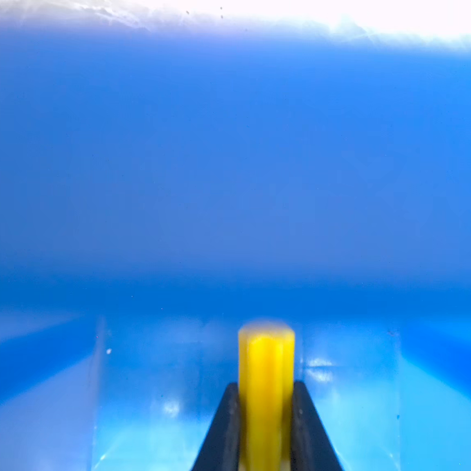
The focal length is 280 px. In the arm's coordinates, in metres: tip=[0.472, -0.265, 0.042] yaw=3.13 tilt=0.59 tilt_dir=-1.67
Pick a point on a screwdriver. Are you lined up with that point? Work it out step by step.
Screwdriver: at (266, 361)
Spot straight below the gripper: (266, 400)
Error right in the picture ≈ -0.001 m
Error up in the picture ≈ 0.016 m
Picture right, in the arm's axes = (cos(yaw), sin(yaw)) = (cos(3.13), sin(3.13)) = (-1.000, 0.012)
Picture up, in the arm's axes = (-sin(yaw), cos(yaw)) = (-0.012, -1.000)
Move = error right × picture right + error up × picture up = -0.001 × (-1.000, 0.012) + 0.016 × (-0.012, -1.000) = (0.001, -0.016) m
New position = tip + move = (0.472, -0.265) + (0.001, -0.016) = (0.473, -0.281) m
Length of the move = √(0.001² + (-0.016)²) = 0.016 m
Lined up (within 0.02 m)? 0.016 < 0.02, so yes
